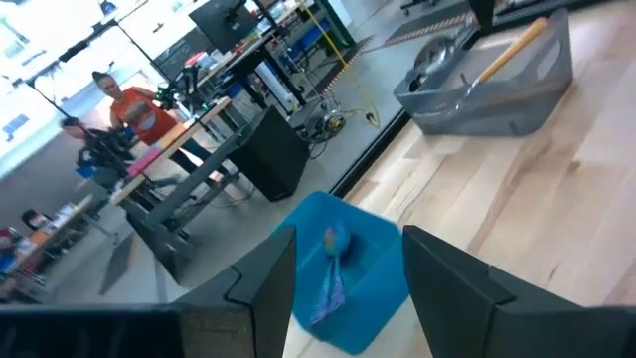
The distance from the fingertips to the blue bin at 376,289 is 19.8 centimeters.
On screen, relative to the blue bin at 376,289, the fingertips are higher.
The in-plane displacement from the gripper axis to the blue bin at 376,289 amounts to 3.9 centimeters right and 13.3 centimeters down.
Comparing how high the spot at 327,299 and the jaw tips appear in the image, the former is lower.
